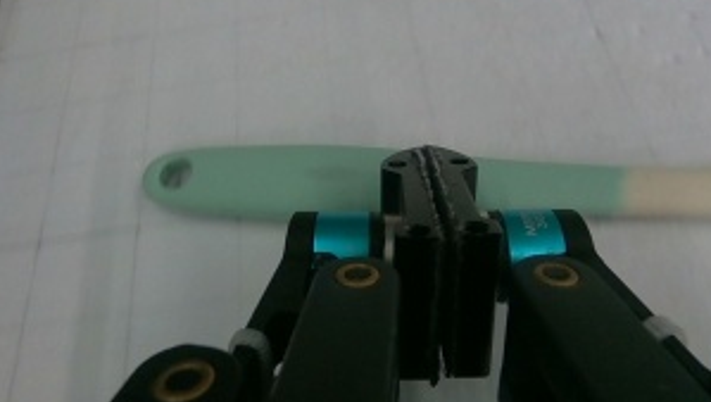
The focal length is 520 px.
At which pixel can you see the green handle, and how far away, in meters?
[272,181], 0.111 meters

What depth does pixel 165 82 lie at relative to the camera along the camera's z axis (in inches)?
5.38

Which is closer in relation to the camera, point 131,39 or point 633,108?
point 633,108

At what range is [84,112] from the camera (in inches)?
5.32

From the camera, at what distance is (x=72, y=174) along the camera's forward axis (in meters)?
0.13

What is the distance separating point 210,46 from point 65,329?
7.8 cm

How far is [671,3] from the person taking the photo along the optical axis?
130mm

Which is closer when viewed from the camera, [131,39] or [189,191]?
[189,191]

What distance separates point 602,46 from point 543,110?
0.03 meters

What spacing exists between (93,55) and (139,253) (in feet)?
0.21

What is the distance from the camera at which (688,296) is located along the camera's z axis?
99 mm

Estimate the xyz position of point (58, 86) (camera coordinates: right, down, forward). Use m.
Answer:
(-0.080, -0.031, 0.140)

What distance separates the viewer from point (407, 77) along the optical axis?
0.13 meters

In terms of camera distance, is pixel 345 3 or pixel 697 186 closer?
pixel 697 186

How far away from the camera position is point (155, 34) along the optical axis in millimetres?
144

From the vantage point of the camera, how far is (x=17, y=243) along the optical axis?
12.1cm

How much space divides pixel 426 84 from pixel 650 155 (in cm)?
5.4

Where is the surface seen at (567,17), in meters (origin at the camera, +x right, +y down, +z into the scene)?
(0.056, -0.048, 0.132)
